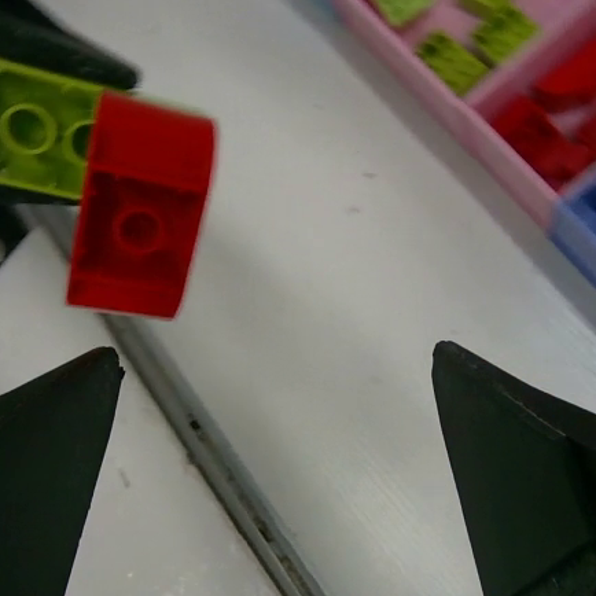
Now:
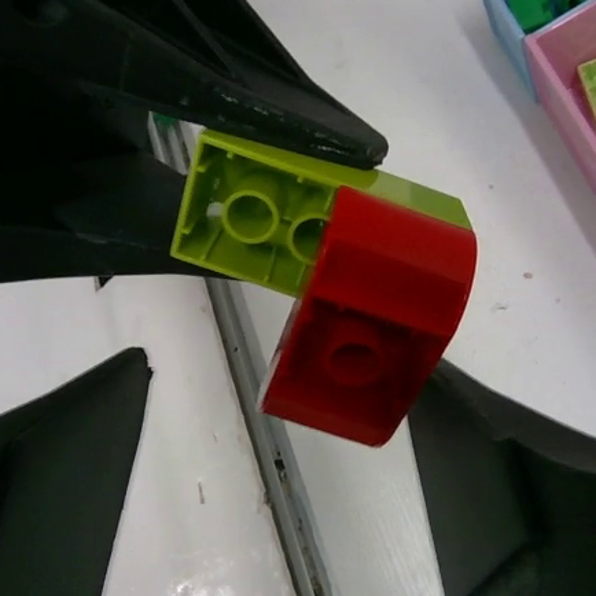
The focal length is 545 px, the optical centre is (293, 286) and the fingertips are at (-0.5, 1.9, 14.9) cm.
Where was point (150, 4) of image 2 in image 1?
out of view
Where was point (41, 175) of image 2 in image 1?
out of view
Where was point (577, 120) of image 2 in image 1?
[375, 24]
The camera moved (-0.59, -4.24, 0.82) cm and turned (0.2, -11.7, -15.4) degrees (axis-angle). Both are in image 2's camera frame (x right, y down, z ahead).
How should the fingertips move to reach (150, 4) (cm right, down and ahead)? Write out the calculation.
Same point in image 1: out of view, so can't triangulate
Depth ~ 13.1 cm
Right of the camera = (x - centre x) * depth / focal length = (150 - 293) * 13.1 / 545 = -3.4 cm
Down from the camera = (y - centre y) * depth / focal length = (4 - 286) * 13.1 / 545 = -6.8 cm
From the fingertips = (right, down, depth) - fingertips = (-3.4, -6.8, 13.1) - (-0.5, 1.9, 14.9) = (-2.9, -8.7, -1.8) cm
Between the fingers? no
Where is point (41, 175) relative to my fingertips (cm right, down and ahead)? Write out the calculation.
Same point in image 1: out of view, so can't triangulate
Depth ~ 14.9 cm
Right of the camera = (x - centre x) * depth / focal length = (41 - 293) * 14.9 / 545 = -6.9 cm
Down from the camera = (y - centre y) * depth / focal length = (175 - 286) * 14.9 / 545 = -3.0 cm
From the fingertips = (right, down, depth) - fingertips = (-6.9, -3.0, 14.9) - (-0.5, 1.9, 14.9) = (-6.4, -4.9, 0.0) cm
Between the fingers? no
